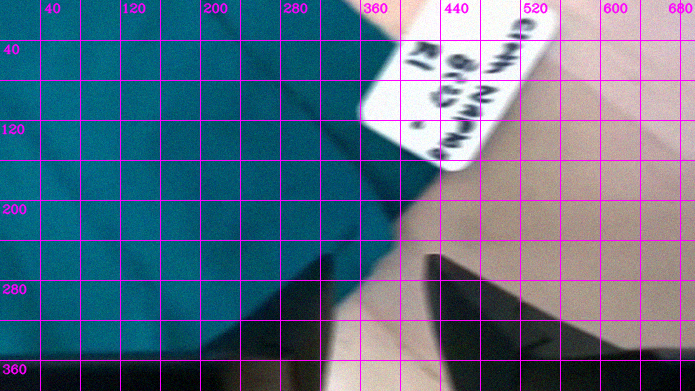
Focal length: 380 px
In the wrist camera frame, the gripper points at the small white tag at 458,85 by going up.
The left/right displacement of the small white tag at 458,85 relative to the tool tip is two centimetres to the right.
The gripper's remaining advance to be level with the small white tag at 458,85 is two centimetres.
